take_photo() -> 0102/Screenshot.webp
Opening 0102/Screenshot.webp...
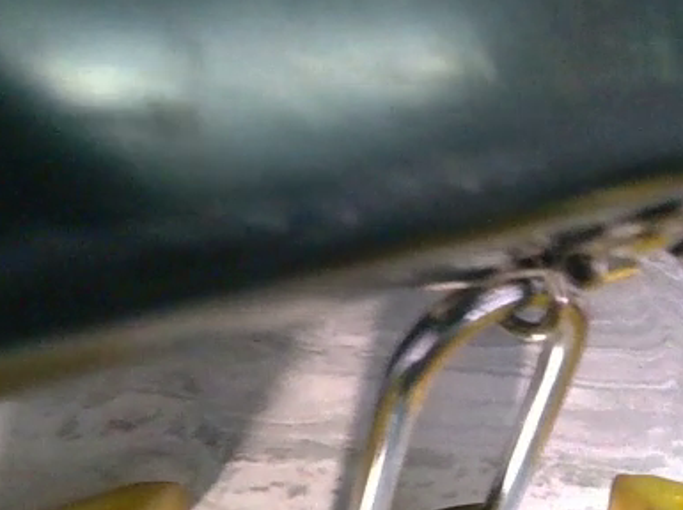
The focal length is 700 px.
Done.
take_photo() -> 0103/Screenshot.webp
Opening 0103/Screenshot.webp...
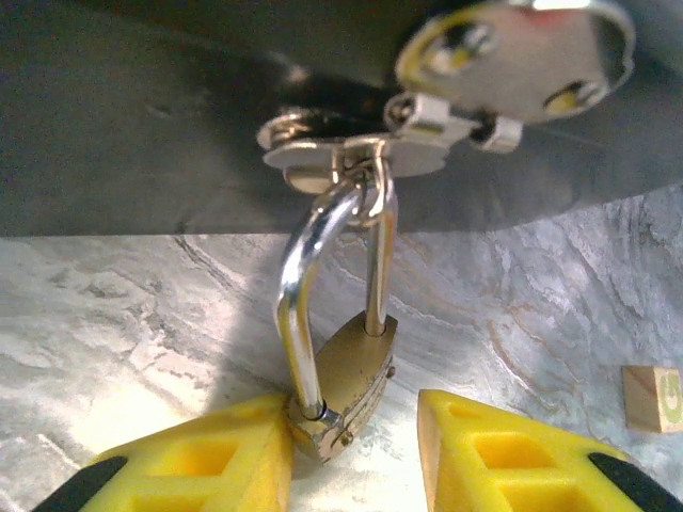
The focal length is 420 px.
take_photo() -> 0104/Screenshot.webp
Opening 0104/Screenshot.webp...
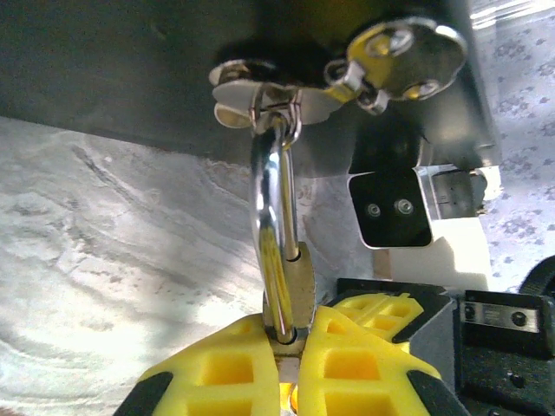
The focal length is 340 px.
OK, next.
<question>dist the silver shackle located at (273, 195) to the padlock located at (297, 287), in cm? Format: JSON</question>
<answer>{"estimate_cm": 3.1}</answer>
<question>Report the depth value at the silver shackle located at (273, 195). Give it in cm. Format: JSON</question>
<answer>{"estimate_cm": 6.0}</answer>
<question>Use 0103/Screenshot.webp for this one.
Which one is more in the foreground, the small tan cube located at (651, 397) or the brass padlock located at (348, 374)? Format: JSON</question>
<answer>{"estimate": "brass padlock"}</answer>
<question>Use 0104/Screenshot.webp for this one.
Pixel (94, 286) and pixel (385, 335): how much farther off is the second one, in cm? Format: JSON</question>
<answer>{"estimate_cm": 3.3}</answer>
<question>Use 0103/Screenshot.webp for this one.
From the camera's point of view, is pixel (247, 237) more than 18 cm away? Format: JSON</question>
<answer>{"estimate": false}</answer>
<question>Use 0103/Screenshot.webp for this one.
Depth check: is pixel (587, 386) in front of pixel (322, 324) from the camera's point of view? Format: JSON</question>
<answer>{"estimate": false}</answer>
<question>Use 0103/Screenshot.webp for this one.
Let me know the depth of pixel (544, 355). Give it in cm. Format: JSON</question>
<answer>{"estimate_cm": 16.5}</answer>
